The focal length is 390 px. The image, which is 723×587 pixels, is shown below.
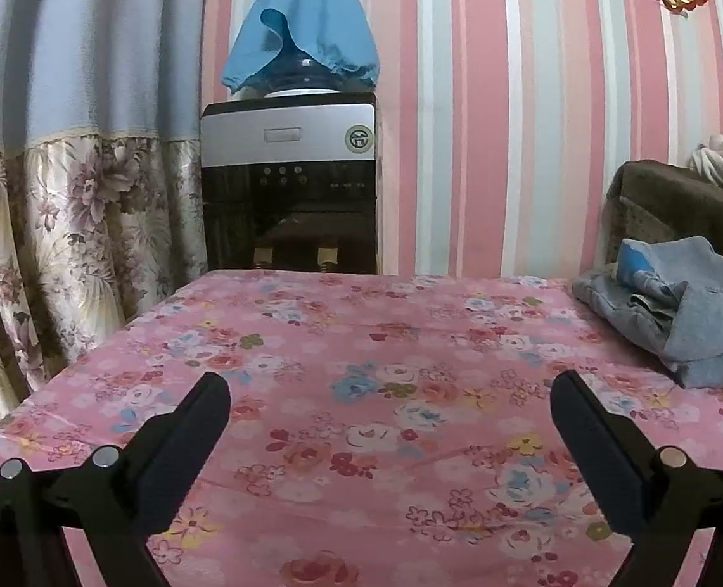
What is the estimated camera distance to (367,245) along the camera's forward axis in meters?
0.75

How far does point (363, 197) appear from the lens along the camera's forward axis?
2.266 ft

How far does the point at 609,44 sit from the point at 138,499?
122.0cm

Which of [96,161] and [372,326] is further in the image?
[96,161]

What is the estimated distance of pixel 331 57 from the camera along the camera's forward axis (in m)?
0.66

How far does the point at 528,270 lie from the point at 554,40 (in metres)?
0.65

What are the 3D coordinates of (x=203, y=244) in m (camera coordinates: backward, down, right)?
(-0.987, -0.126, -0.427)

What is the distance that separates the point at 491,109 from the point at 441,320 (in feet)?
2.31

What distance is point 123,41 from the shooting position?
521 millimetres

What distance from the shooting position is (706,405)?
221mm

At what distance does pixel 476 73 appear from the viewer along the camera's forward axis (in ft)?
2.76

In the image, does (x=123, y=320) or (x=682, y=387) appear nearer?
(x=682, y=387)

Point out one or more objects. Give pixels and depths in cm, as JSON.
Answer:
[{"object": "blue cloth", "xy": [300, 29], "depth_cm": 64.4}, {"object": "pink striped wall", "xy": [513, 113], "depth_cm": 86.5}, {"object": "pink flowered sheet", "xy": [386, 494], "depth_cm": 20.2}]

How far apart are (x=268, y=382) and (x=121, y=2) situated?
2.458ft

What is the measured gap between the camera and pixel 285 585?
0.14 metres

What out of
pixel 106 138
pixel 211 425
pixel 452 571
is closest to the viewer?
pixel 211 425

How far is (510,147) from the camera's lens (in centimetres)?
89.8

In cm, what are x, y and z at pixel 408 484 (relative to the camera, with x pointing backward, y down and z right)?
(-20.9, 11.2, 2.6)
